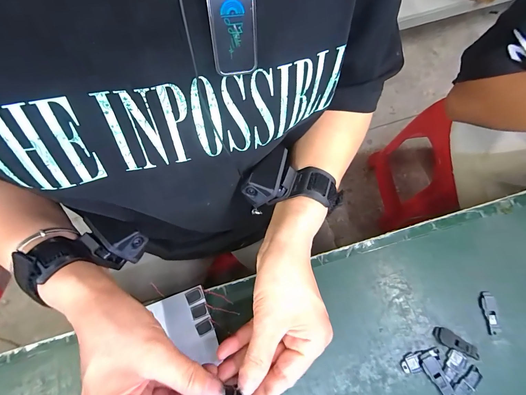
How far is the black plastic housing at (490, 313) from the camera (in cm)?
28.1
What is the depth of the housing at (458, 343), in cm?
27.3
